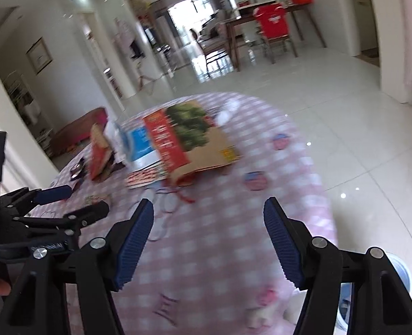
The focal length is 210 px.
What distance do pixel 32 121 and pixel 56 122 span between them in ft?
1.664

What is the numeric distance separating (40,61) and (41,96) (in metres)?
0.599

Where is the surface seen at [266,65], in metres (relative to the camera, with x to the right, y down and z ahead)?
(0.803, -1.342, 2.493)

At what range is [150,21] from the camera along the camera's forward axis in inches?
162.31

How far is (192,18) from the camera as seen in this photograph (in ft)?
13.947

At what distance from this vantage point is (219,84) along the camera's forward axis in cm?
252.8

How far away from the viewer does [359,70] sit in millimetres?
1565

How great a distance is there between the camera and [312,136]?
1217mm

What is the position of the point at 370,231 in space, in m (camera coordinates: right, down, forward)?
(0.682, 0.290, 0.655)

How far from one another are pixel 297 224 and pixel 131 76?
14.839 feet

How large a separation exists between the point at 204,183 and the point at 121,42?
4.336m

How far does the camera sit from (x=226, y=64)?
3.137 metres

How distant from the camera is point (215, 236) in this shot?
17.7 centimetres

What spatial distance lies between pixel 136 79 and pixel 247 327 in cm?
458.7

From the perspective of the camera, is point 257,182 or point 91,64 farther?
point 91,64

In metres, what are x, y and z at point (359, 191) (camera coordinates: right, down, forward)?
(0.723, 0.134, 0.813)

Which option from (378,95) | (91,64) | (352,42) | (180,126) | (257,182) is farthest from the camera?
(91,64)

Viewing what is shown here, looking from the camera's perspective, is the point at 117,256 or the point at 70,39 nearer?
the point at 117,256

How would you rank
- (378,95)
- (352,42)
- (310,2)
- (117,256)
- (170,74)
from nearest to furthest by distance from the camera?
(117,256), (378,95), (352,42), (310,2), (170,74)

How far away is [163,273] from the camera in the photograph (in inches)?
6.50

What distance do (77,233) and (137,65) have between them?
174.09 inches

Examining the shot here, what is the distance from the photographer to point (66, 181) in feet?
1.283

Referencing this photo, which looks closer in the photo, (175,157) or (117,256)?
(117,256)
